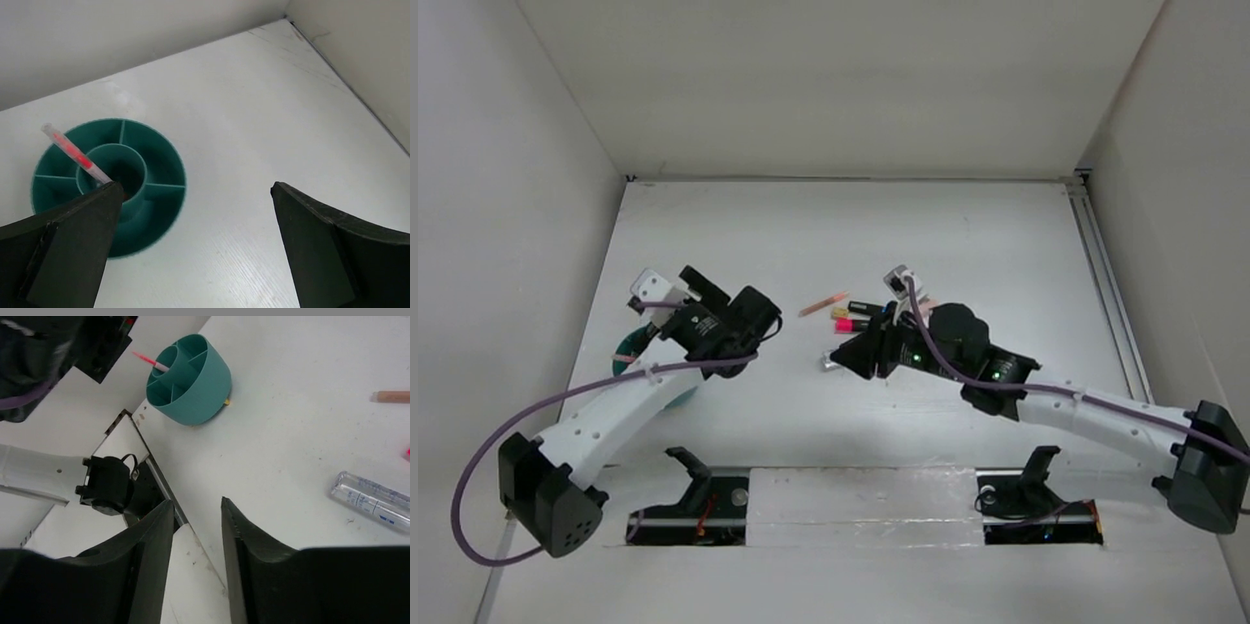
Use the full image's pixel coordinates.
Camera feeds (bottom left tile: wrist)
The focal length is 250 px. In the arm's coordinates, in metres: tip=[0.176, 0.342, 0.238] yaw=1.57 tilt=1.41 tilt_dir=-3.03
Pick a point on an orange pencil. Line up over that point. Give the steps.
Orange pencil: pixel (392, 397)
Going straight down, the gripper lands at: (307, 556)
Offset right in the picture ≈ 0.137 m
Offset up in the picture ≈ 0.164 m
Picture right, in the arm's axes = (cos(yaw), sin(yaw)) = (cos(1.57), sin(1.57)) = (0.001, 1.000)
Picture up, in the arm's axes = (-sin(yaw), cos(yaw)) = (-1.000, 0.001)
Move = offset right × picture right + offset up × picture up = 0.137 × (0.001, 1.000) + 0.164 × (-1.000, 0.001) = (-0.164, 0.137) m
New position = tip + move = (0.176, 0.342) + (-0.164, 0.137) = (0.012, 0.479) m
Length of the move = √((-0.164)² + 0.137²) = 0.214 m
Lined up before the move (within 0.02 m)? 0.214 ≥ 0.02, so no
